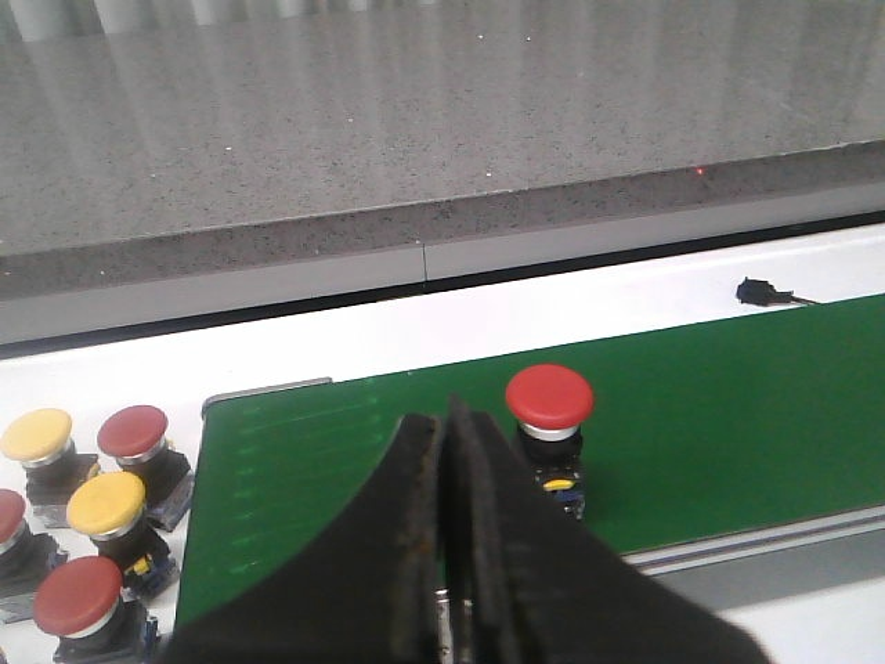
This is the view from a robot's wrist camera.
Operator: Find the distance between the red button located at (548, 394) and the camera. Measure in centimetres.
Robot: Looks like 30.9 centimetres.
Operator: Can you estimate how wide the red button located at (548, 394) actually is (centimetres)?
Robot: I'd put it at 3.9 centimetres.
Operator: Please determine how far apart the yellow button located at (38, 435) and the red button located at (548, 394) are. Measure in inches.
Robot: approx 11.7 inches
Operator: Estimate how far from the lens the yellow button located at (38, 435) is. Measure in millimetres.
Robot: It's about 395 millimetres away.
